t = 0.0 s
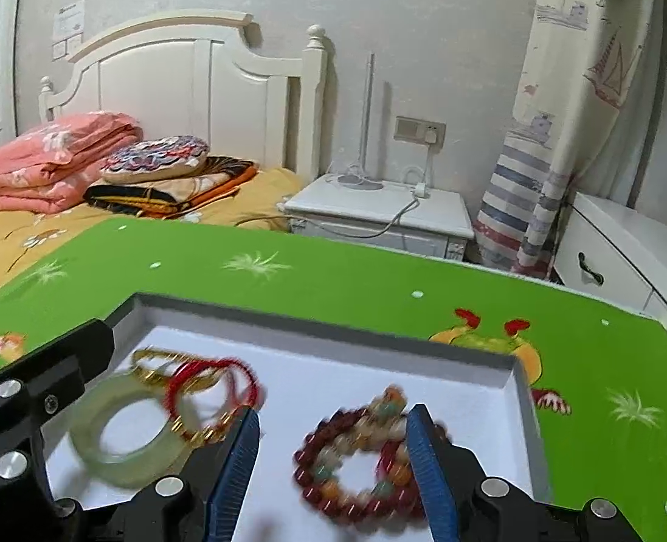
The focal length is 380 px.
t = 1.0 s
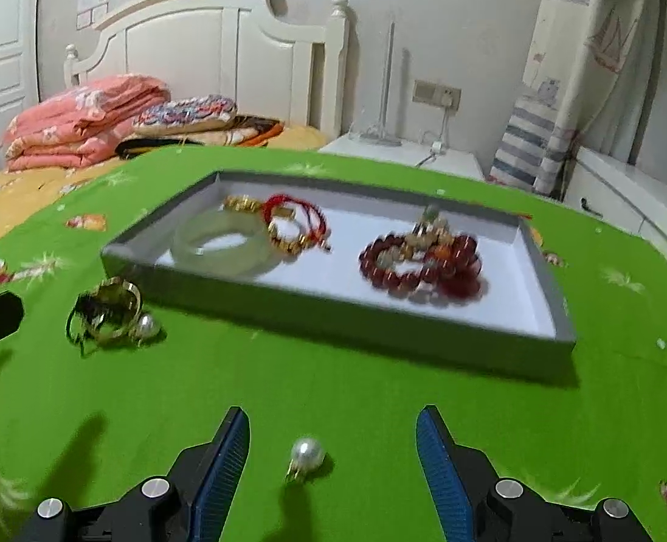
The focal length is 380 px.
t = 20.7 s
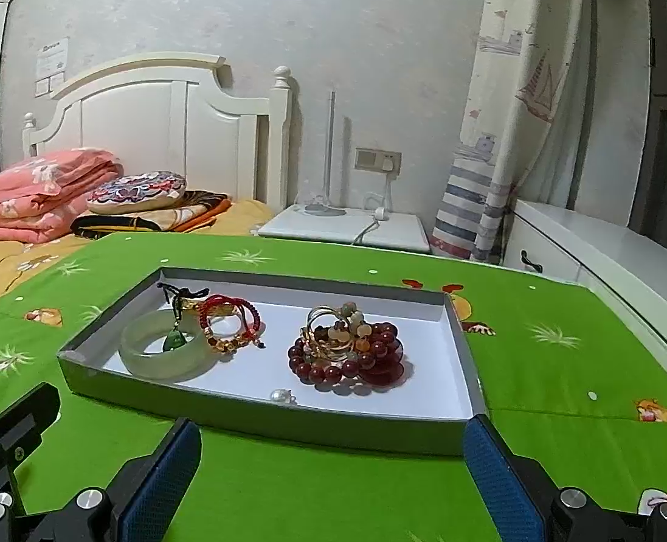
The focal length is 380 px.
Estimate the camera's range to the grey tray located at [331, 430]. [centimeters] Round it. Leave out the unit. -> 20
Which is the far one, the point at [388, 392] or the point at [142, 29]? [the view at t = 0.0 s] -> point at [142, 29]
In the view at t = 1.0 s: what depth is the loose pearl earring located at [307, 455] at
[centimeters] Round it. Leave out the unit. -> 14
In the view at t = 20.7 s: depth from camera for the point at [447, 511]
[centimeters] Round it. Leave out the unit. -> 16
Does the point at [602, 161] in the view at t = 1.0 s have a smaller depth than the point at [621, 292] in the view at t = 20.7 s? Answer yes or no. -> No
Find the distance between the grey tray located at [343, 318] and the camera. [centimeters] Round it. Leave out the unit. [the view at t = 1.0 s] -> 19
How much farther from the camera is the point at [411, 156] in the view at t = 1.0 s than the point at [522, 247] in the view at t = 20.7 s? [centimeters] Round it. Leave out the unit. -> 35
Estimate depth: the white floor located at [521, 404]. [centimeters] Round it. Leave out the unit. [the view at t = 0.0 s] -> 20
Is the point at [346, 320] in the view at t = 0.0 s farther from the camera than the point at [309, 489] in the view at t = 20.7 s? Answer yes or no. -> Yes
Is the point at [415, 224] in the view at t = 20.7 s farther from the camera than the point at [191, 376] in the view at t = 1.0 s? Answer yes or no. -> Yes
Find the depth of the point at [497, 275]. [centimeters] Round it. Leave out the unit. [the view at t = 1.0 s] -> 27
